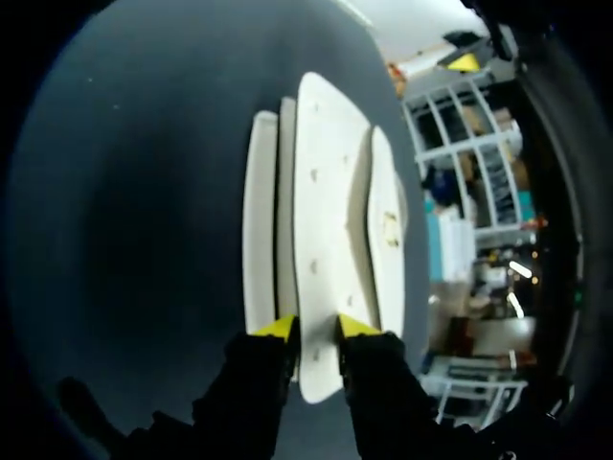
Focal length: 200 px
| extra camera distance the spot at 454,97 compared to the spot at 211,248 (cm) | 193.9 |
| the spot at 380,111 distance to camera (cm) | 32.6 |
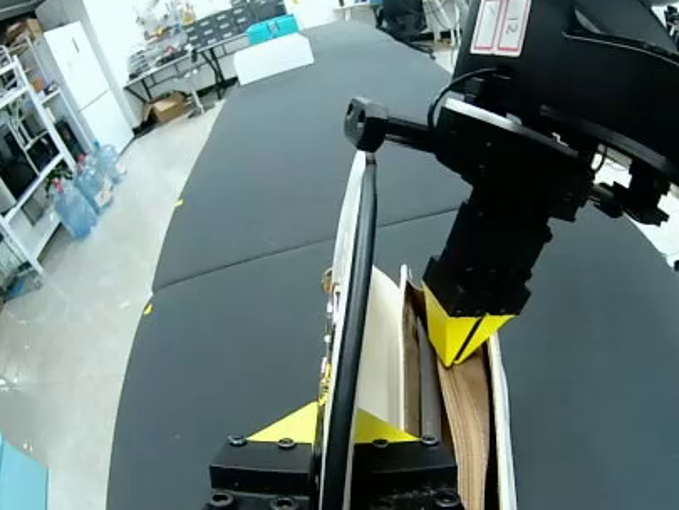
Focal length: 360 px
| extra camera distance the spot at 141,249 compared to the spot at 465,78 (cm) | 201.6 |
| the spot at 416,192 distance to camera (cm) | 50.8 |
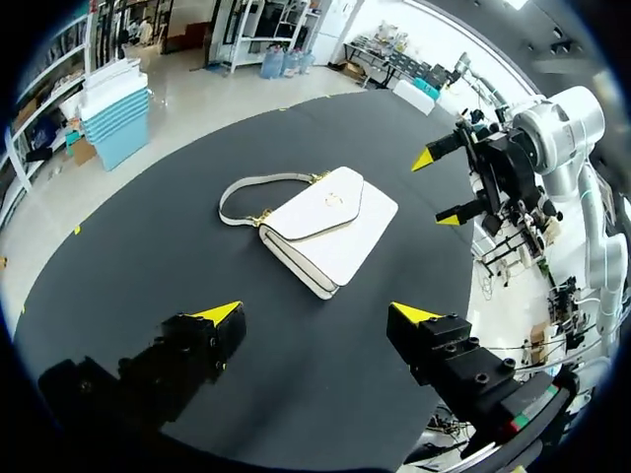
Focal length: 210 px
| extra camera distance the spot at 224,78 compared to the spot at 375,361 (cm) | 194.2 |
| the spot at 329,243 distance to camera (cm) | 27.2 |
